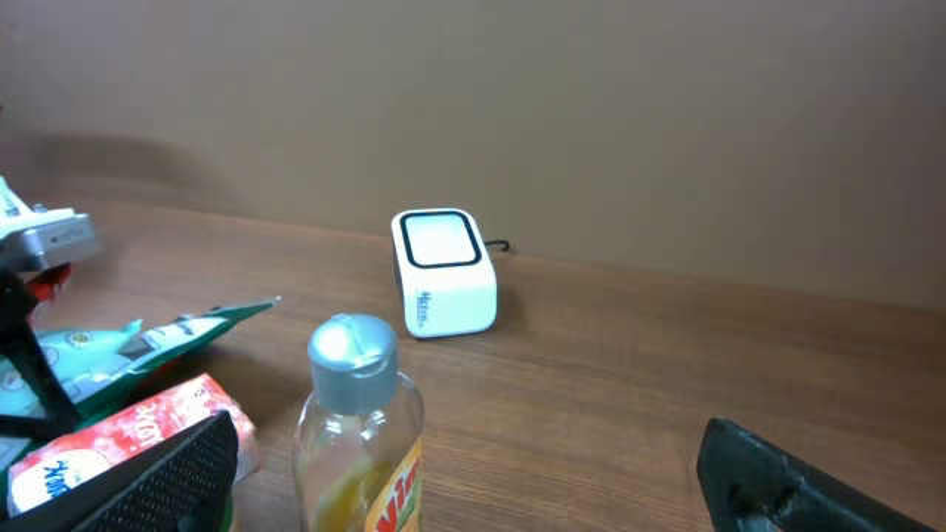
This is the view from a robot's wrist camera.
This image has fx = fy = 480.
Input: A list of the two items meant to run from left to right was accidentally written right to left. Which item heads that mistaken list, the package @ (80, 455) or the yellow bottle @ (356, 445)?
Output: the yellow bottle
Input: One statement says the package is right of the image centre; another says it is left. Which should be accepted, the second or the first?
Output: the second
